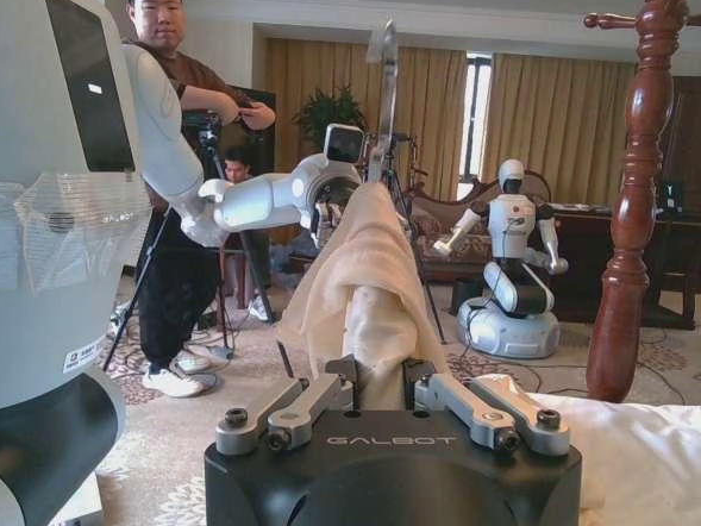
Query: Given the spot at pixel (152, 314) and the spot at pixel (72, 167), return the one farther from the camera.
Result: The spot at pixel (152, 314)
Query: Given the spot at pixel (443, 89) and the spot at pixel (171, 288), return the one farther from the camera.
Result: The spot at pixel (443, 89)
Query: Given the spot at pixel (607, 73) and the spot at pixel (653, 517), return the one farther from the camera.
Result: The spot at pixel (607, 73)
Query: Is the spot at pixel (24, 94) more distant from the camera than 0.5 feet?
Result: Yes
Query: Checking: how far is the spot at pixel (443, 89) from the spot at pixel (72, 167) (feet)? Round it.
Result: Approximately 17 feet
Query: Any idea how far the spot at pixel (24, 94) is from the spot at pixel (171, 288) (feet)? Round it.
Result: Approximately 6 feet
